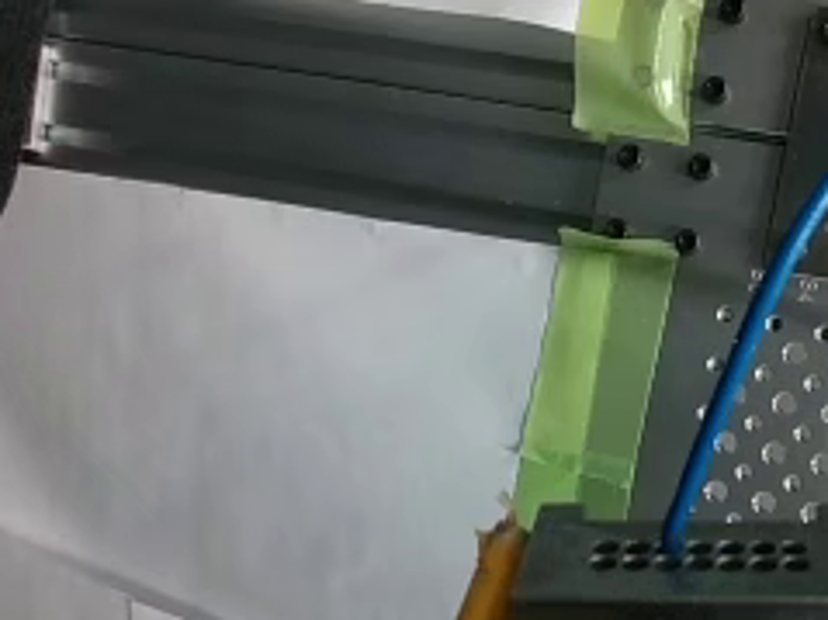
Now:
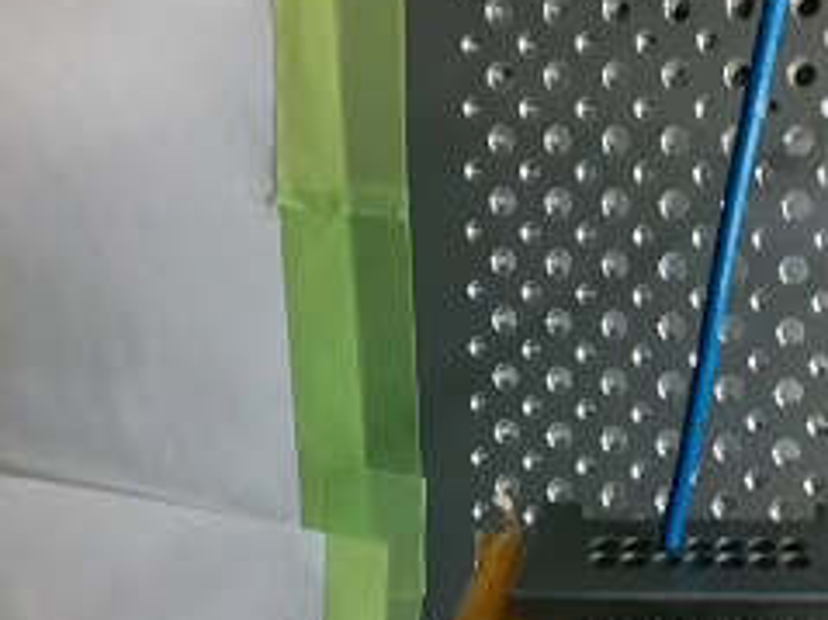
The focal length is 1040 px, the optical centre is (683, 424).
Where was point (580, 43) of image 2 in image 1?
[809, 384]
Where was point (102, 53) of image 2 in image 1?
[392, 301]
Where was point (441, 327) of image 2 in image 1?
hidden
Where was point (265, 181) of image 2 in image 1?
[512, 432]
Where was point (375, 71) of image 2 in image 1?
[630, 368]
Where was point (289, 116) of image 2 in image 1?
[546, 387]
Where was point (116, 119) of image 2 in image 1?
[391, 356]
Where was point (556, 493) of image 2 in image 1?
out of view
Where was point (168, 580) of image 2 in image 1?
out of view
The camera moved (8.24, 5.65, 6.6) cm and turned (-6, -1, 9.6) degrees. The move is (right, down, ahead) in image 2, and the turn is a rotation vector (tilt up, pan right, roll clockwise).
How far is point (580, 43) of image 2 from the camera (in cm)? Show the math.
Match in image 1: (809, 384)
Lens distortion: small
Corrected for the turn = (809, 384) rotated by (6, 1, -9.6) degrees = (811, 252)
Disparity in x = 811 - 580 = 231 px
Pixels from centre = 811 - 683 = 128 px
Depth = (focal length * move right - pixels from centre * move ahead) / disparity = (1040 * 8.24 - 128 * 6.6) / 231 = (8569.6 - 844.8) / 231 = 7724.8 / 231 = 33.4 cm
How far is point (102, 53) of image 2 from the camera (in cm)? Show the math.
Match in image 1: (392, 301)
Lens distortion: small
Corrected for the turn = (392, 301) rotated by (6, 1, -9.6) degrees = (381, 240)
Disparity in x = 381 - 102 = 279 px
Pixels from centre = 381 - 683 = -302 px
Depth = (focal length * move right - pixels from centre * move ahead) / disparity = (1040 * 8.24 - (-302) * 6.6) / 279 = (8569.6 - (-1993.2)) / 279 = 10562.8 / 279 = 37.9 cm
